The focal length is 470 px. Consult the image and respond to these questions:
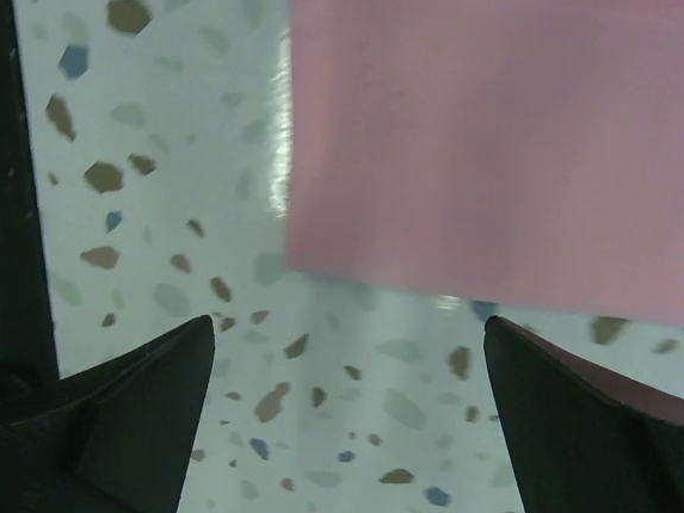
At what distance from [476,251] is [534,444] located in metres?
0.112

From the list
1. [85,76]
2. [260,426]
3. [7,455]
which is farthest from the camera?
[260,426]

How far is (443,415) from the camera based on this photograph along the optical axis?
0.240m

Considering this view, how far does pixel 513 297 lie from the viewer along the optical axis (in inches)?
8.40

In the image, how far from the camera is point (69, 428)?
0.074 meters

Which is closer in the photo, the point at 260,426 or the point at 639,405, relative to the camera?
the point at 639,405

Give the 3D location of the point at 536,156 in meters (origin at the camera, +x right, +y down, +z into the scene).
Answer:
(0.080, -0.041, 0.192)

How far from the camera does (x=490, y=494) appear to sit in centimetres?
25.3

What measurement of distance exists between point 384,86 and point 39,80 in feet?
0.495

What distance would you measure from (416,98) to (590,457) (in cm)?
14.8

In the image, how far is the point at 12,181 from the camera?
0.225 metres

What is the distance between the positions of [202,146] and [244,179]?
0.075 ft

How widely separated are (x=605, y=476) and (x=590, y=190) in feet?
0.477

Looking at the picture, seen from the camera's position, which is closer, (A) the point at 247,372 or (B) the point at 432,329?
(B) the point at 432,329

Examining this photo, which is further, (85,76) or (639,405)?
(85,76)

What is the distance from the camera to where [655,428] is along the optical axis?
6.5cm

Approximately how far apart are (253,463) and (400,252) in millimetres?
154

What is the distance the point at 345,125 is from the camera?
0.650ft

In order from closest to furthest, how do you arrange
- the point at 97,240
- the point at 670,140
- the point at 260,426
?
1. the point at 670,140
2. the point at 97,240
3. the point at 260,426

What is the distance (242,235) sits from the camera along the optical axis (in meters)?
0.221

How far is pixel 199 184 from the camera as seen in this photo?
0.215 metres

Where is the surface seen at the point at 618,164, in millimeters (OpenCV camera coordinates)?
(112, -38, 188)

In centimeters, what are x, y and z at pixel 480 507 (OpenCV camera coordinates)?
(7.8, 14.2, 25.7)
